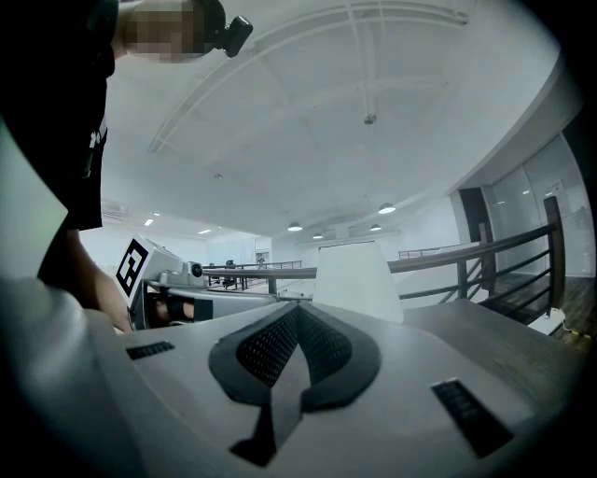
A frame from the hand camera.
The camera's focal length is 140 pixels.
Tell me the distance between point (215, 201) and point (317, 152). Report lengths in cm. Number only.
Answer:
357.1
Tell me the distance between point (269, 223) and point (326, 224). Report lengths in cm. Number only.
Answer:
285.8
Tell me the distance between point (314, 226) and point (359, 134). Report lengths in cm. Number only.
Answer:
489.0
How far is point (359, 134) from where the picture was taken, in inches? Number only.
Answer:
104.5
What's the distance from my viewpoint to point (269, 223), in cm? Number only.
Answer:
601.7
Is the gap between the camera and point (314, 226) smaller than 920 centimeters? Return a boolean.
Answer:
True
